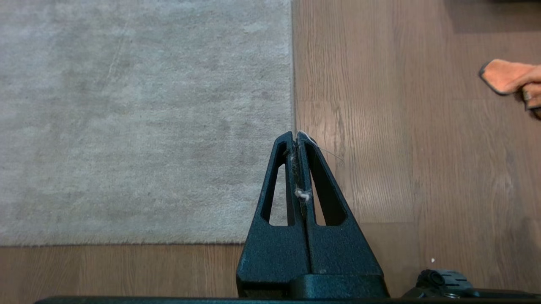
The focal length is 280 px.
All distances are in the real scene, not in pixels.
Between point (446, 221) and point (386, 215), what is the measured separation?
0.451 ft

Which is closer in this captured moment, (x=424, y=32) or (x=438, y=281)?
(x=438, y=281)

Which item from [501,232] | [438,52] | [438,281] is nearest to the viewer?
[438,281]

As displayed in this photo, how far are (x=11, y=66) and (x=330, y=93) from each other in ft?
2.729

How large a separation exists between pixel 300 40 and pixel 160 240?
606 mm

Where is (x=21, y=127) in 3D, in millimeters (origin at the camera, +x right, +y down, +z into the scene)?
(-625, -75, 677)

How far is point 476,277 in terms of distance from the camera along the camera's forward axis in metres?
0.600

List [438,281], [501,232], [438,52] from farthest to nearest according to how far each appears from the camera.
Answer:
[438,52] → [501,232] → [438,281]

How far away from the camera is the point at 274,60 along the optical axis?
0.703 metres

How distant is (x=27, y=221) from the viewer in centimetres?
63.9

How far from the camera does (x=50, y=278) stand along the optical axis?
63.4cm

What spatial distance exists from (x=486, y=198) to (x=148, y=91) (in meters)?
0.858

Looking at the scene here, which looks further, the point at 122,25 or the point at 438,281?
the point at 122,25

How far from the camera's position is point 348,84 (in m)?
0.694

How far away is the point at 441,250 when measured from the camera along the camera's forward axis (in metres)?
0.614

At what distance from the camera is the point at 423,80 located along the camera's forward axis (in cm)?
69.1

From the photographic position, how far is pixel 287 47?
27.95 inches

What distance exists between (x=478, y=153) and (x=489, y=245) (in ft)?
0.705

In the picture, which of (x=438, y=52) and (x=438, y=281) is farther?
(x=438, y=52)

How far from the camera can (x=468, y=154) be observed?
0.653 m

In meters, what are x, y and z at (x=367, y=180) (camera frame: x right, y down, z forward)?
(0.229, 0.057, 0.649)

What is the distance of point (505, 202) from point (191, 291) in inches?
29.50

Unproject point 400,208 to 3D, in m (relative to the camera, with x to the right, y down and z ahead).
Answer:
(0.302, 0.120, 0.634)
